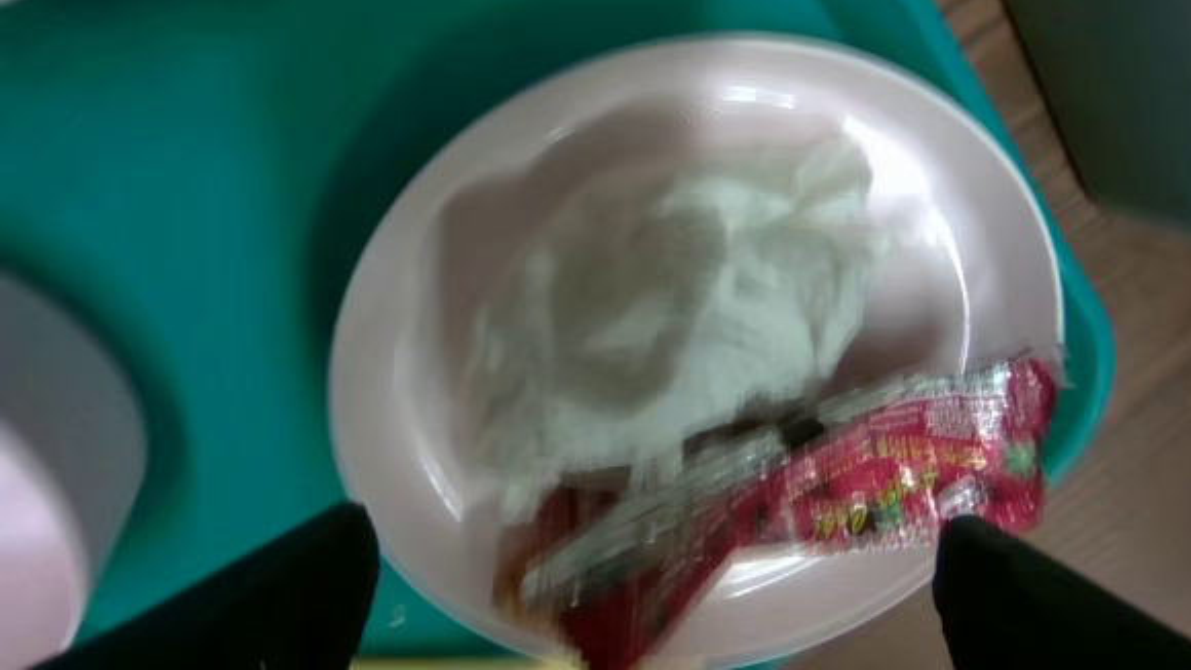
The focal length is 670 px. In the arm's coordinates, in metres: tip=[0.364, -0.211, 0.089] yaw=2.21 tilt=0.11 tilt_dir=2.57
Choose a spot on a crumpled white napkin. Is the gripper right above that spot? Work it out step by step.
Crumpled white napkin: pixel (678, 321)
Spot straight below the gripper: (634, 389)
Error right in the image ≈ 0.009 m
Error up in the image ≈ 0.012 m
Image right, in the arm's axes = (cos(yaw), sin(yaw)) = (cos(2.21), sin(2.21)) = (-0.597, 0.803)
Image up, in the arm's axes = (-sin(yaw), cos(yaw)) = (-0.803, -0.597)
Move = error right × image right + error up × image up = 0.009 × (-0.597, 0.803) + 0.012 × (-0.803, -0.597) = (-0.015, 0.000) m
New position = tip + move = (0.364, -0.211) + (-0.015, 0.000) = (0.349, -0.211) m
Distance to move = √((-0.015)² + 0.000²) = 0.015 m
Lined up (within 0.02 m)? 0.015 < 0.02, so yes
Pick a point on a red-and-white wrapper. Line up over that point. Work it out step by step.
Red-and-white wrapper: pixel (822, 496)
Spot straight below the gripper: (634, 389)
Error right in the image ≈ 0.051 m
Error up in the image ≈ -0.048 m
Image right, in the arm's axes = (cos(yaw), sin(yaw)) = (cos(2.21), sin(2.21)) = (-0.597, 0.803)
Image up, in the arm's axes = (-sin(yaw), cos(yaw)) = (-0.803, -0.597)
Move = error right × image right + error up × image up = 0.051 × (-0.597, 0.803) + (-0.048) × (-0.803, -0.597) = (0.008, 0.070) m
New position = tip + move = (0.364, -0.211) + (0.008, 0.070) = (0.372, -0.141) m
Distance to move = √(0.008² + 0.070²) = 0.070 m
Already lined up (within 0.02 m)? 0.070 ≥ 0.02, so no
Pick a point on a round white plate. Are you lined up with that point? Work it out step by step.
Round white plate: pixel (411, 424)
Spot straight below the gripper: (634, 389)
Error right in the image ≈ -0.055 m
Error up in the image ≈ -0.029 m
Image right, in the arm's axes = (cos(yaw), sin(yaw)) = (cos(2.21), sin(2.21)) = (-0.597, 0.803)
Image up, in the arm's axes = (-sin(yaw), cos(yaw)) = (-0.803, -0.597)
Move = error right × image right + error up × image up = -0.055 × (-0.597, 0.803) + (-0.029) × (-0.803, -0.597) = (0.056, -0.027) m
New position = tip + move = (0.364, -0.211) + (0.056, -0.027) = (0.420, -0.238) m
Distance to move = √(0.056² + (-0.027)²) = 0.062 m
Lined up (within 0.02 m)? 0.062 ≥ 0.02, so no
